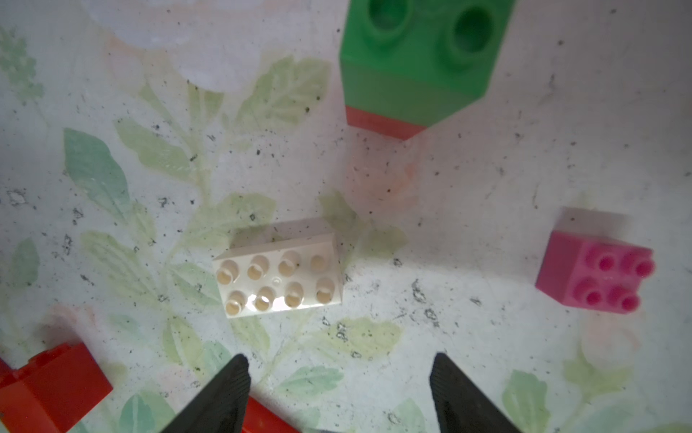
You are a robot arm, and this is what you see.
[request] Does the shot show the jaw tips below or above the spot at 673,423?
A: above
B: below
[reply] A
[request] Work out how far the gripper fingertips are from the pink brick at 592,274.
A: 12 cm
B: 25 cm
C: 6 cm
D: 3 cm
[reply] A
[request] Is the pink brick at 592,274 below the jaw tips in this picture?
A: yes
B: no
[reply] B
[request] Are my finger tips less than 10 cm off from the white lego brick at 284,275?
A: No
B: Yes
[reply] B
